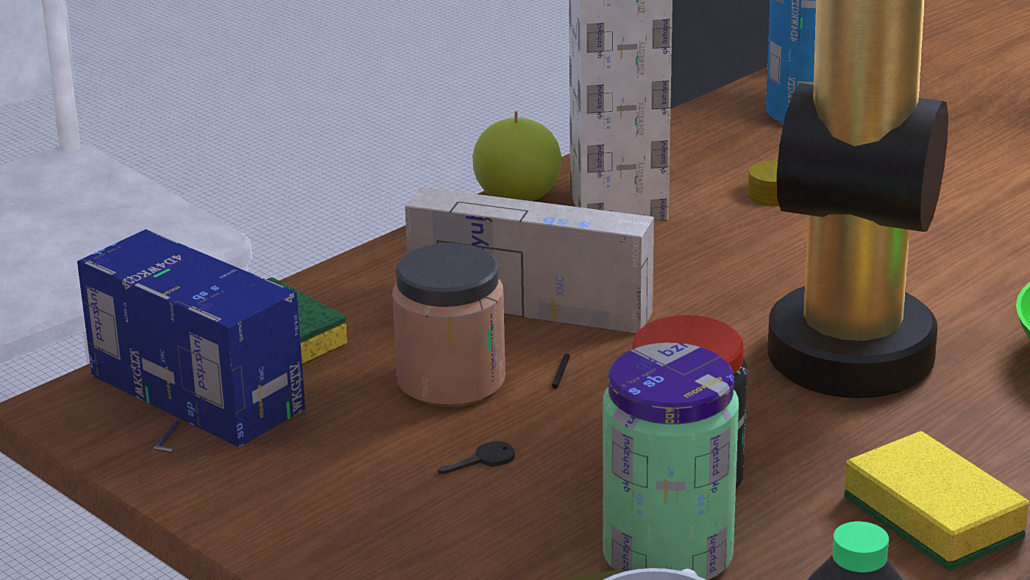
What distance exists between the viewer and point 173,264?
1.551 metres

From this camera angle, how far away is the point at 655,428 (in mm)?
1302

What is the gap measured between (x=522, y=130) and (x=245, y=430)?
42.5 centimetres

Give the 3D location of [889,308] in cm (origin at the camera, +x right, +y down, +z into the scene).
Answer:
(26.8, 1.3, 155.6)

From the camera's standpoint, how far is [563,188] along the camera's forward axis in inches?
73.72

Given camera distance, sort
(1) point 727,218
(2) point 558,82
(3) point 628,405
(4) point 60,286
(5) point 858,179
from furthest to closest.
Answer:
1. (2) point 558,82
2. (4) point 60,286
3. (1) point 727,218
4. (5) point 858,179
5. (3) point 628,405

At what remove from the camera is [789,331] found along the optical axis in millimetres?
1574

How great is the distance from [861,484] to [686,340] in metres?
0.149

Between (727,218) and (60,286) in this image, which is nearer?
(727,218)

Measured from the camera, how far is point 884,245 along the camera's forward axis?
5.013 ft

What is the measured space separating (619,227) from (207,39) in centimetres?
293.6

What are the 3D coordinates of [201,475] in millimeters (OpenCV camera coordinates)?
(-214, 126, 1485)

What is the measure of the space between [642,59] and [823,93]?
0.283 metres

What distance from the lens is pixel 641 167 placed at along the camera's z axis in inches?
70.39

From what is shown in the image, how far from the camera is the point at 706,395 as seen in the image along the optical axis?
1.302 m

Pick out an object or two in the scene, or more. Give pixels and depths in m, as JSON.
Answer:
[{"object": "jar", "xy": [669, 460], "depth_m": 1.308}, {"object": "box", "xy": [549, 255], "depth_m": 1.638}]

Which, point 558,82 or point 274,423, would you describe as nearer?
point 274,423

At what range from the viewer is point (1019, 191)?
6.074 feet
